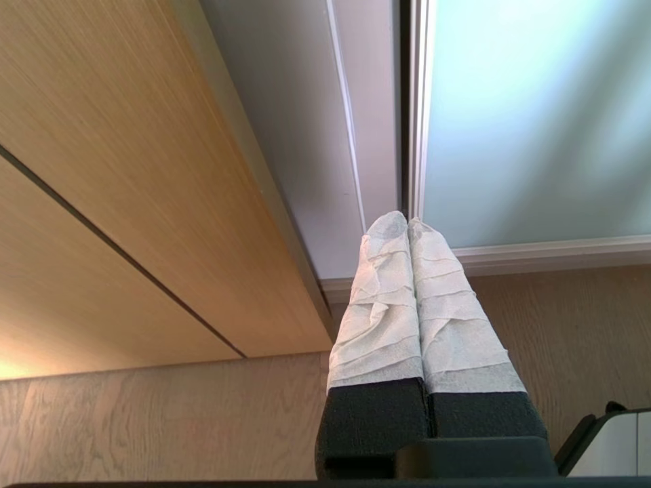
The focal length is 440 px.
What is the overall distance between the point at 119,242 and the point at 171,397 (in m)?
0.489

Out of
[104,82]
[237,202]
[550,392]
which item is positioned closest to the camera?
[104,82]

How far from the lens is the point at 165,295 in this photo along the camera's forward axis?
1.586 ft

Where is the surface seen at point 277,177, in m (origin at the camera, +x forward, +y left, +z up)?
(0.499, 0.053, 0.073)

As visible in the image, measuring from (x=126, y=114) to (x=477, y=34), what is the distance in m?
0.308

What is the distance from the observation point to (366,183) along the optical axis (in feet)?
1.776

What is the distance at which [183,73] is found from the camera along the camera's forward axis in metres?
0.241

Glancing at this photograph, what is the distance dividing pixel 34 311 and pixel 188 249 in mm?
229

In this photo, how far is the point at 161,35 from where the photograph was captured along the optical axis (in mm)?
221

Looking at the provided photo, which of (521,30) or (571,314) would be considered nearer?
(521,30)

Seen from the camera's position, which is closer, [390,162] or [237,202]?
[237,202]

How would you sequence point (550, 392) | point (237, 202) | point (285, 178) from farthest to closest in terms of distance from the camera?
point (550, 392), point (285, 178), point (237, 202)

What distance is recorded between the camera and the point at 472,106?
469 millimetres

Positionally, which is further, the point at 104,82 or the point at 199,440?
the point at 199,440

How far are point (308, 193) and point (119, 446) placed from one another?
562 millimetres

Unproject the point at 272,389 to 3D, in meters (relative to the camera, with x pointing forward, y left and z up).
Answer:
(0.767, 0.090, -0.251)

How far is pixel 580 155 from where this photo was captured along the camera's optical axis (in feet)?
1.785

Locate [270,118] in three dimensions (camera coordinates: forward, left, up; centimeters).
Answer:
(42.2, 5.0, 11.8)

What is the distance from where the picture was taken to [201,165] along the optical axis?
0.305 m

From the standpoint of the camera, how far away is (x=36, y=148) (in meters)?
0.288

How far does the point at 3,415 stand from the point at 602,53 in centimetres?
104.4

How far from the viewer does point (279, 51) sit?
1.183 feet

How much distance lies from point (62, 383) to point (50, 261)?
0.520 metres
